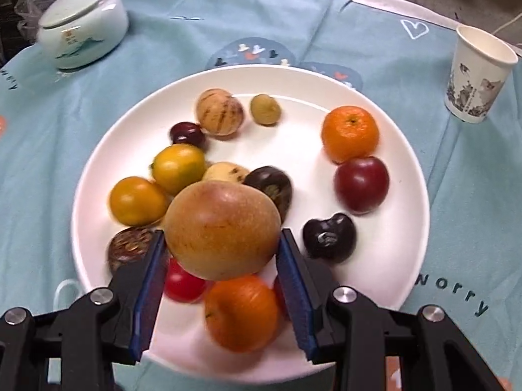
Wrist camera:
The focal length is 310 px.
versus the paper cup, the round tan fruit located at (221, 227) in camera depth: closer
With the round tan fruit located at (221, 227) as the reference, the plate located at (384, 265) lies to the right in the picture.
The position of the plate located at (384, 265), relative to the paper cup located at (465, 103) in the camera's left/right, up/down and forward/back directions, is 13.4 centimetres left, 12.3 centimetres down and 6.0 centimetres back.
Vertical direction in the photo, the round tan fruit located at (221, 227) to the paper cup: up.
